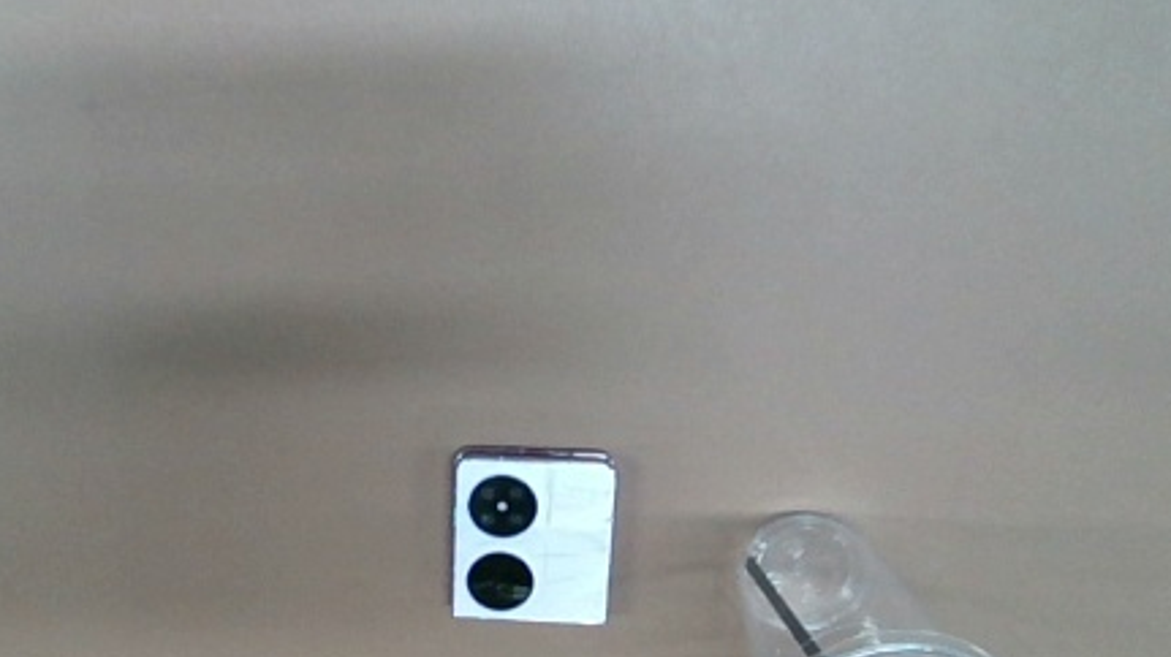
How far off is the phone at (533, 506) from whoever took this picture? (in mm) 490
What's the minimum gripper opening that fits around the phone at (533, 506)? (in mm) 75
